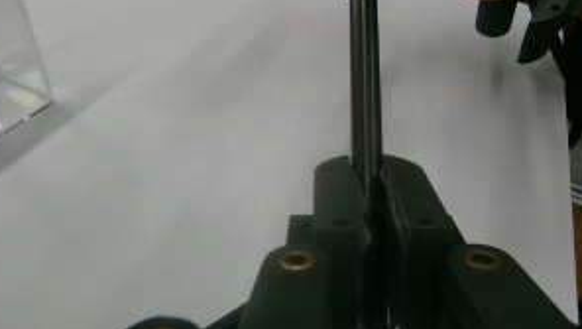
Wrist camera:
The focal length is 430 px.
<question>Which of these is closer to the viewer: the surface at (278, 188) or the surface at (73, 253)? Reply in plain English.</question>
<answer>The surface at (73, 253) sits closer.</answer>
<question>how far away is the surface at (398, 146) from the camera in this shot
In cm, please. Reply in plain English.</question>
<answer>Approximately 27 centimeters.</answer>
<question>For the surface at (203, 245) and the surface at (321, 140), whose distance to the camera is larger? Reply in plain English.</question>
<answer>Farther: the surface at (321, 140)</answer>
<question>Calculate the distance from the surface at (321, 140) to the surface at (203, 245). In cm, please. Reply in plain English.</question>
<answer>The distance is about 10 centimeters.</answer>
<question>From this vantage point, how far off is the surface at (382, 257) (cm)? Reply in plain English.</question>
<answer>Looks like 9 centimeters.</answer>
<question>Give me the range from the camera to the surface at (229, 233). In cm, please. Reply in plain English.</question>
<answer>Maybe 21 centimeters.</answer>
